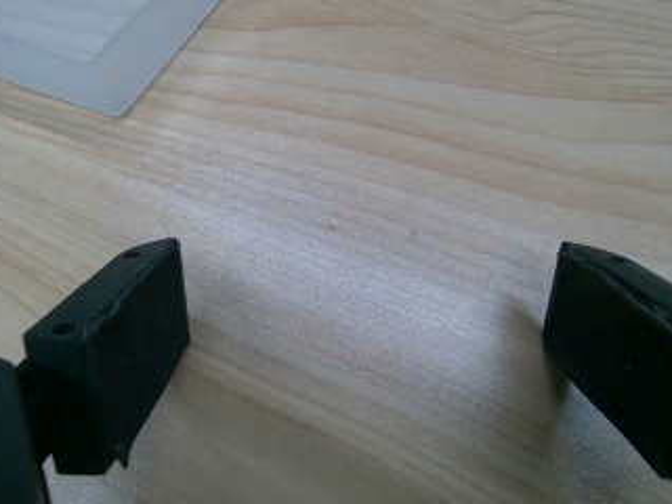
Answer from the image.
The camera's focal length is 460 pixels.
Quick one: depth of point (x=223, y=192) (inches)? Return JSON.
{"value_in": 4.6}

how far is it point (x=223, y=192) to point (x=343, y=374)
(Unit: inches) Return JSON.
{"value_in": 2.2}

Point (x=565, y=410) is how far from the camera (inches)? Return JSON.
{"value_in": 3.7}

What's farther from the viewpoint: point (x=511, y=32) or point (x=343, y=374)? Return JSON.
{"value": "point (x=511, y=32)"}

Depth to point (x=595, y=305), please. (Unit: inches) Return JSON.
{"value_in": 3.0}

Estimate depth: point (x=341, y=143). (Unit: inches) Return JSON.
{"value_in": 4.9}

Any idea how far point (x=511, y=32) is from point (x=565, y=410) (inches)? Return JSON.
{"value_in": 4.6}

What distance is point (x=169, y=437) from the camera at (inches)? Return JSON.
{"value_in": 3.6}

